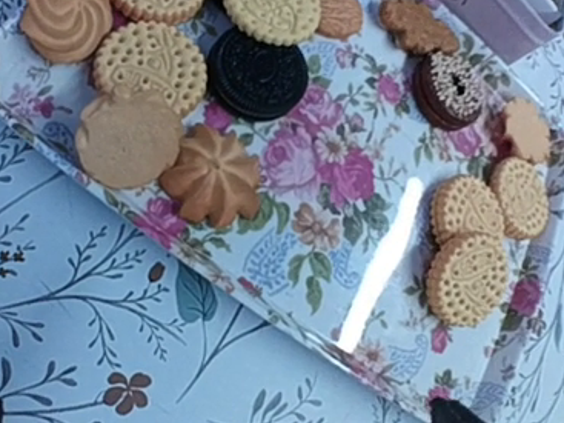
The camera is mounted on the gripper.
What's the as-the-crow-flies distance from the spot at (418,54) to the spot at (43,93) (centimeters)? approx 20.4 cm
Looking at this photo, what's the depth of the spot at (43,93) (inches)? It's roughly 7.7 in from the lens.
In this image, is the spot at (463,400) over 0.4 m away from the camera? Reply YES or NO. NO
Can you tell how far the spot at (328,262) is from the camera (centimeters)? It's about 23.4 cm away.
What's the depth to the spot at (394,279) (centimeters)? Approximately 24.8 cm.
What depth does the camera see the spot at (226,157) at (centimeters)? The depth is 21.0 cm.
